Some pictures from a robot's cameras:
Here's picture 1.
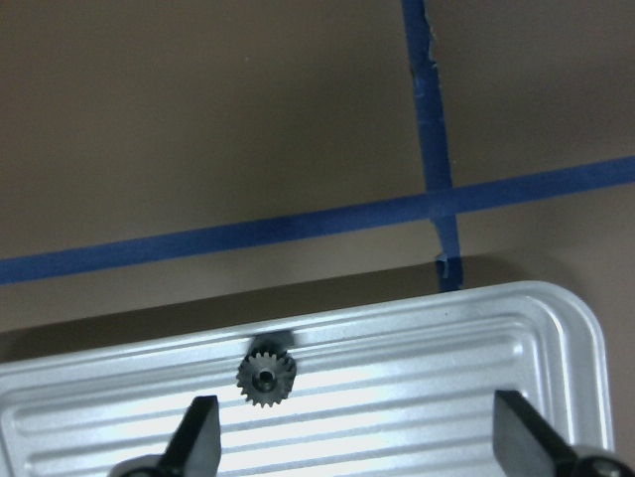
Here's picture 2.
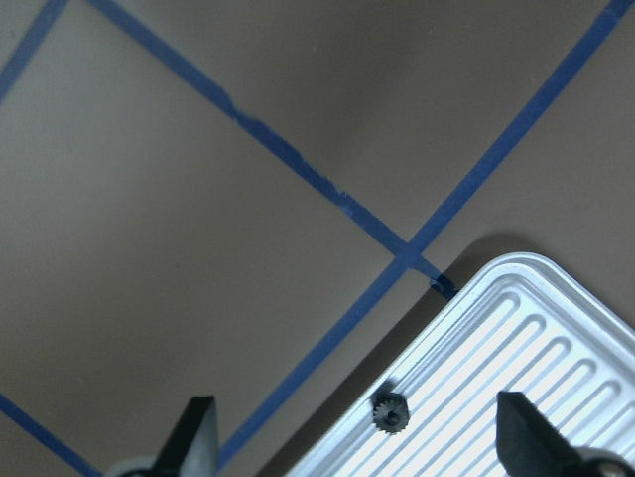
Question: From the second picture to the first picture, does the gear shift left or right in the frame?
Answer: Left.

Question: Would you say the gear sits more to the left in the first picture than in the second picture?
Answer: Yes.

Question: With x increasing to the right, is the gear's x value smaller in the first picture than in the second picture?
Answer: Yes.

